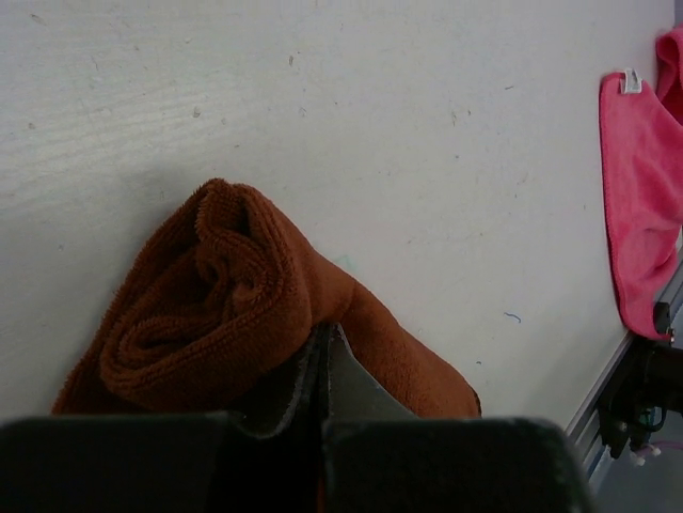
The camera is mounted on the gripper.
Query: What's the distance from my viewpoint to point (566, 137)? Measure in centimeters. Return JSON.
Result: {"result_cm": 31.1}
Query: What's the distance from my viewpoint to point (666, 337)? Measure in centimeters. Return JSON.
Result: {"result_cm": 43.5}
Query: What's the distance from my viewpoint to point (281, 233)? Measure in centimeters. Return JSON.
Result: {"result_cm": 11.4}
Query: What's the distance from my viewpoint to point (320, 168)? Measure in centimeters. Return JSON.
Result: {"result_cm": 16.7}
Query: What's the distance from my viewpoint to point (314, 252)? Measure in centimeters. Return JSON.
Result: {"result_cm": 14.1}
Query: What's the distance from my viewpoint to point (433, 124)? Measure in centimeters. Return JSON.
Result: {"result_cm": 21.1}
